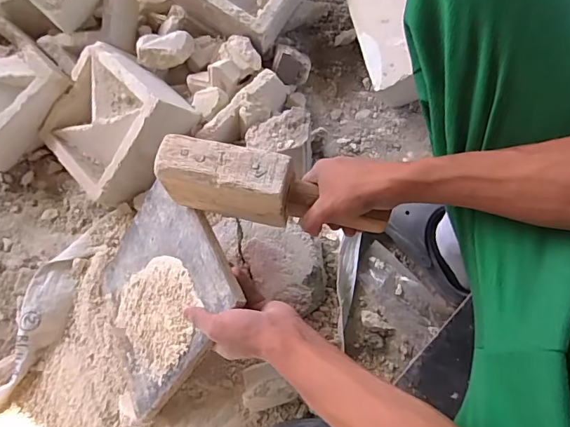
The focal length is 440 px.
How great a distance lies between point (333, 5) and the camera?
2.884ft

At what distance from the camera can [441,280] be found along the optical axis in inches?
24.91

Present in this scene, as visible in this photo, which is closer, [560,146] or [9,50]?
[560,146]

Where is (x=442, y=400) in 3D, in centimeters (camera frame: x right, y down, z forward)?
(19.9, 23.4, 53.1)

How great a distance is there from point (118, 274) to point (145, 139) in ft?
0.69

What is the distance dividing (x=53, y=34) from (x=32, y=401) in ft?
2.06

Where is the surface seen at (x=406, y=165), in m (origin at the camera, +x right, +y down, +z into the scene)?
(0.118, -0.045, 0.412)

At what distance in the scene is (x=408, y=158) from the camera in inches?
30.29

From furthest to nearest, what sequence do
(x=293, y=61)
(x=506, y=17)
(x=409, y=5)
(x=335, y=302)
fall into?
(x=293, y=61) → (x=335, y=302) → (x=409, y=5) → (x=506, y=17)

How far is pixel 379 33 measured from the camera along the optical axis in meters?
0.74

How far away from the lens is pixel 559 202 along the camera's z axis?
13.78 inches

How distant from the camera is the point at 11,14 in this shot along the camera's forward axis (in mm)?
814

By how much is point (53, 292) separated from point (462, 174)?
64.4 cm

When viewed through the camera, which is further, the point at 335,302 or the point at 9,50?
the point at 9,50

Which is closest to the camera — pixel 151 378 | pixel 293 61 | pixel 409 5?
pixel 409 5

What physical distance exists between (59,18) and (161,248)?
44.4 centimetres

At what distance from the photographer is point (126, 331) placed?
62.5 centimetres

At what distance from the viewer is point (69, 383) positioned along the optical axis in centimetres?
69.2

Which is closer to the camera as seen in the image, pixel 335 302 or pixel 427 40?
pixel 427 40

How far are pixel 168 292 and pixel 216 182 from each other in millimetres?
179

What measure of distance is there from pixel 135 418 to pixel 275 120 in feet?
1.54

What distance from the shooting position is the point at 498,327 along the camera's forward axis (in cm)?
39.0

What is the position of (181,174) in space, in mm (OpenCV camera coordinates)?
(-104, -40, 465)
